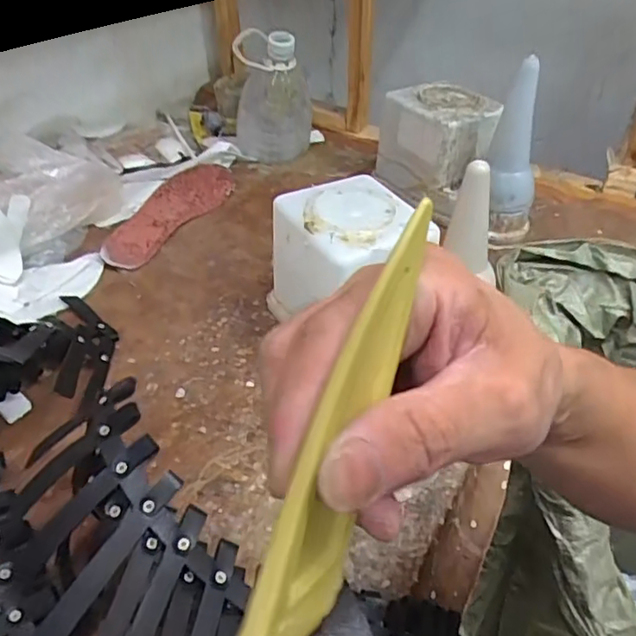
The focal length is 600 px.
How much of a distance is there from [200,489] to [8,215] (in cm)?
37.6

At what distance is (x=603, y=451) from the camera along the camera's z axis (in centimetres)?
26.0

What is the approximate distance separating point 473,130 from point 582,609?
467 mm

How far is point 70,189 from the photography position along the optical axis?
0.646 metres

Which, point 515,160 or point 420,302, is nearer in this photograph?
point 420,302

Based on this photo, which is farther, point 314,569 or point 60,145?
point 60,145

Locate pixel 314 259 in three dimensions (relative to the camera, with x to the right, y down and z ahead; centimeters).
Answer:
(-0.2, -4.4, 45.7)

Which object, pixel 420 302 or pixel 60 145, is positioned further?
pixel 60 145

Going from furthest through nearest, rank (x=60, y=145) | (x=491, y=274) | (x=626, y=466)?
(x=60, y=145)
(x=491, y=274)
(x=626, y=466)

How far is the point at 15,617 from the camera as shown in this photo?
336mm

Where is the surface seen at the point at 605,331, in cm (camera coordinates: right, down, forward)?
(28.2, 1.3, 58.7)

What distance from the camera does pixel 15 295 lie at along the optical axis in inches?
21.97

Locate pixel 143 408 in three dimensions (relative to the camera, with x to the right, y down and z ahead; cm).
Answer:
(-13.8, 7.1, 47.1)

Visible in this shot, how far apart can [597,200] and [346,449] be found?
687 millimetres

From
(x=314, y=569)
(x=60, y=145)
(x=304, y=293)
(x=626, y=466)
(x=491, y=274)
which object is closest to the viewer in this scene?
(x=314, y=569)

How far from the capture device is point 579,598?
1.696 ft

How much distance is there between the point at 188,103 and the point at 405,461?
0.926 meters

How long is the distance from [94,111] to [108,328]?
1.589 ft

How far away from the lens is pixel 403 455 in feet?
0.490

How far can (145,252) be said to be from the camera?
24.83 inches

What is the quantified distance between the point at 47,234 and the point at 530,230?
1.691 ft

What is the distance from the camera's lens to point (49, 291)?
570 millimetres

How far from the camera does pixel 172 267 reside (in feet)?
2.022
